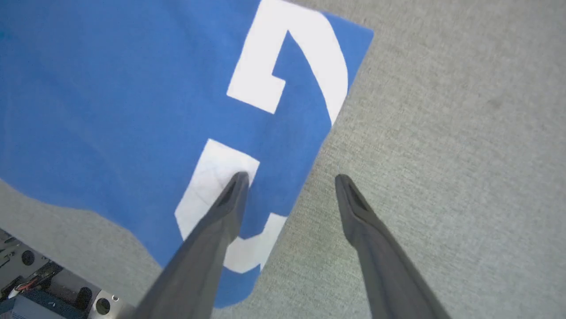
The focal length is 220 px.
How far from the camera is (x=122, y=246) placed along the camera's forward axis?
13.0 cm

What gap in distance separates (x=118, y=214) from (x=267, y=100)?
115 millimetres

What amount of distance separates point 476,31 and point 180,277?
18.9 centimetres

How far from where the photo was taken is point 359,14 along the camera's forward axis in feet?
0.395

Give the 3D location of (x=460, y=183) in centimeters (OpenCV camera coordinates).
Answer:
(10.2, 1.5, 12.2)

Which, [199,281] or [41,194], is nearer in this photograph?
[199,281]

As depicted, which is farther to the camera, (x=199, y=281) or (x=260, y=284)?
(x=260, y=284)

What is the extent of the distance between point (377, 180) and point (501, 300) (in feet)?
0.359

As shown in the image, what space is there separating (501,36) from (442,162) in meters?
0.086

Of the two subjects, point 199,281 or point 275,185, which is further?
point 275,185

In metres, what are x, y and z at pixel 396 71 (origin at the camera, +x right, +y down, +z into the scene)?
(0.064, -0.048, 0.121)

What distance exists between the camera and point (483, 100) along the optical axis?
0.122 m

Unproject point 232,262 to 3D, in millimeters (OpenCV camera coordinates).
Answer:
(-29, 61, 126)

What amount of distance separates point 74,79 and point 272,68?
122mm

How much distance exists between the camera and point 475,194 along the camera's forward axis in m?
0.122

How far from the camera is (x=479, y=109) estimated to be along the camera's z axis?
0.122 meters

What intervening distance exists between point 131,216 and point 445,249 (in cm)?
18.7

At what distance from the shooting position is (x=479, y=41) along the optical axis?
0.403 feet

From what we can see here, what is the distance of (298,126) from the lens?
0.121 meters

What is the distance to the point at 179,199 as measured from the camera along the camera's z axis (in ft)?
0.424

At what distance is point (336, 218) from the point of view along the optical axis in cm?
12.3
